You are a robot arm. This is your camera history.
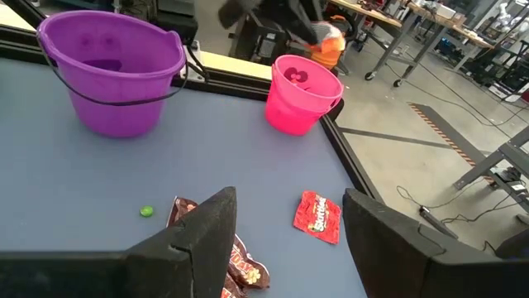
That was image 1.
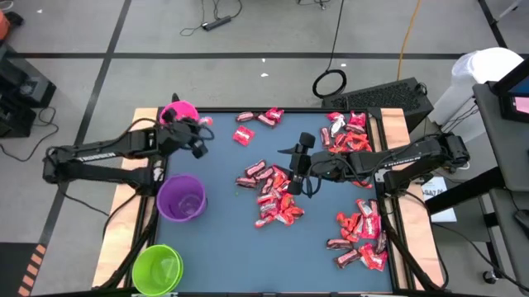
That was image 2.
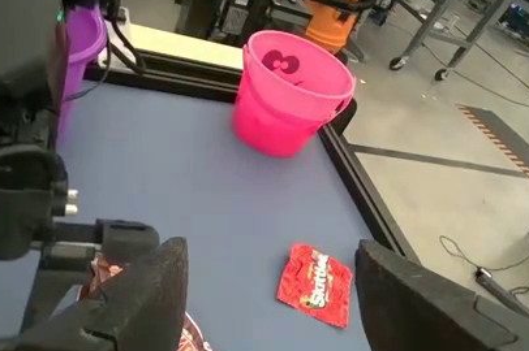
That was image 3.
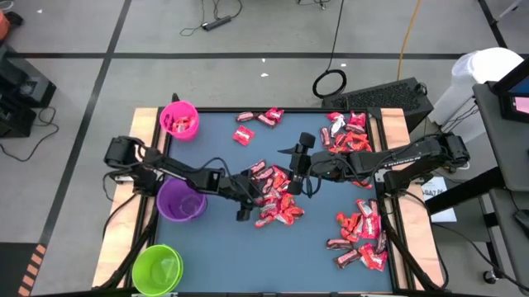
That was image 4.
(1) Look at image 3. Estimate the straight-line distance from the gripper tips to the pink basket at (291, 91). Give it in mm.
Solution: 395
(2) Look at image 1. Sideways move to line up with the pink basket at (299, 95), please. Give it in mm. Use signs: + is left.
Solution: -48
